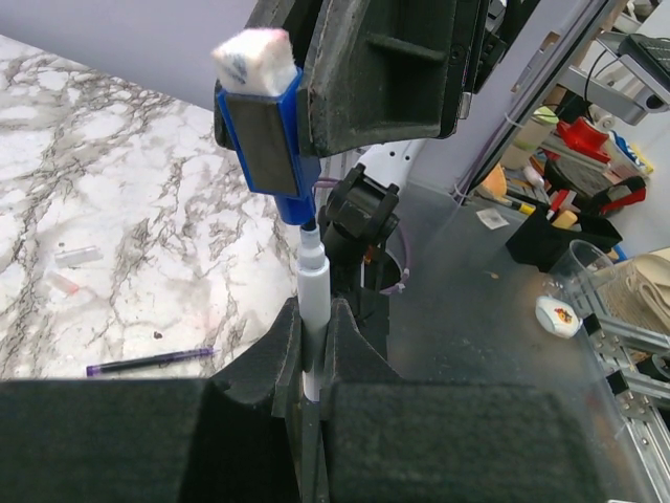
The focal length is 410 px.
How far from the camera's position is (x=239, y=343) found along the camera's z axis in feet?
1.498

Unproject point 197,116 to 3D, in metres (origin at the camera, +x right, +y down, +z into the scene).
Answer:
(-0.243, -0.240, 0.702)

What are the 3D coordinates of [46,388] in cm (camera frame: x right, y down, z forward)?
(-2.4, 1.1, 3.3)

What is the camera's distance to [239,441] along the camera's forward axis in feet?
0.162

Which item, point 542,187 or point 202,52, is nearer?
point 202,52

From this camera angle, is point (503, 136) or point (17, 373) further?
point (503, 136)

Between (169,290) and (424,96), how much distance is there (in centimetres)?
41.1

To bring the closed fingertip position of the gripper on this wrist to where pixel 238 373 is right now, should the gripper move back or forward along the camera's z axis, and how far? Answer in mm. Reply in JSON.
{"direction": "back", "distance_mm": 67}

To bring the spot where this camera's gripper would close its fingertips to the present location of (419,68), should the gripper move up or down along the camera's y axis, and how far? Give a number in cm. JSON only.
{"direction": "up", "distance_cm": 7.7}

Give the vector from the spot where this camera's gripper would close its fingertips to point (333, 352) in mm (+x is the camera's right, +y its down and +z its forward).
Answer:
(6, 3, -55)

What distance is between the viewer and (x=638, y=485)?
53.4 cm

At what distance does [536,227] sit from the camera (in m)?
0.734

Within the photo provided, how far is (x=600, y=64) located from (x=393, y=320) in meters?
0.549

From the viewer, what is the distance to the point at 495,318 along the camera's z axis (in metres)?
0.643

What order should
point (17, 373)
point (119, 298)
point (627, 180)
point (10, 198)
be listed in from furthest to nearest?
point (627, 180), point (10, 198), point (119, 298), point (17, 373)

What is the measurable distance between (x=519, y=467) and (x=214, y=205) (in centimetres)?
58.9

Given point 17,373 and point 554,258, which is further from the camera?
point 554,258

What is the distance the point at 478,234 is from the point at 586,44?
34.6 cm

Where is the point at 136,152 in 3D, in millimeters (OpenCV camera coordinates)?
(-293, -151, 592)

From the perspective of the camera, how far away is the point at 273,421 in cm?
6.2

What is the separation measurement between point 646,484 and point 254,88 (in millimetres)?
714

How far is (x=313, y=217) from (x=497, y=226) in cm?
80.3

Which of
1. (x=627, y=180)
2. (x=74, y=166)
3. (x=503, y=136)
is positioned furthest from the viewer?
(x=627, y=180)

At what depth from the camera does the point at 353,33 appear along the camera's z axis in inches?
3.25

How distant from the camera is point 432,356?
546mm

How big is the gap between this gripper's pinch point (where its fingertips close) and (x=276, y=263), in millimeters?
411

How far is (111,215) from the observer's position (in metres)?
0.503
